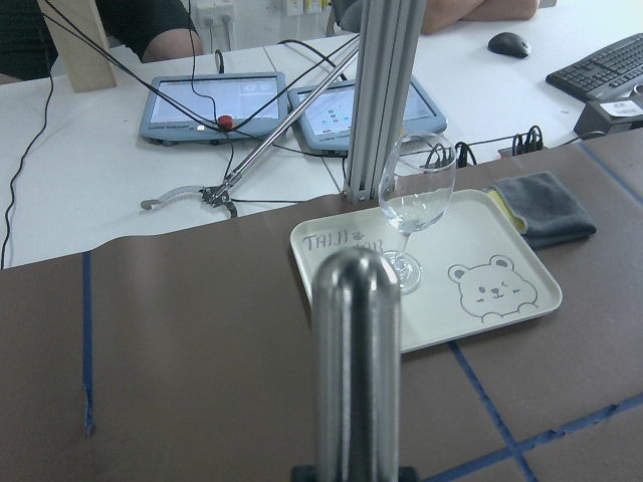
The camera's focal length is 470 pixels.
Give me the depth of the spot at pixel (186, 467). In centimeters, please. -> 44.7 centimeters.
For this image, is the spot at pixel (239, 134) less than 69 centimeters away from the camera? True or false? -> False.
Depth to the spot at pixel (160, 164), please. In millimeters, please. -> I'd say 910 millimeters.
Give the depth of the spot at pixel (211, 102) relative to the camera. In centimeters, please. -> It's 100.8 centimeters away.
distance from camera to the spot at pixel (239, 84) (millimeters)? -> Looks like 1055 millimeters.
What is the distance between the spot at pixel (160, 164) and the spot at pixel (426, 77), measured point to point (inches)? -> ~26.1 inches
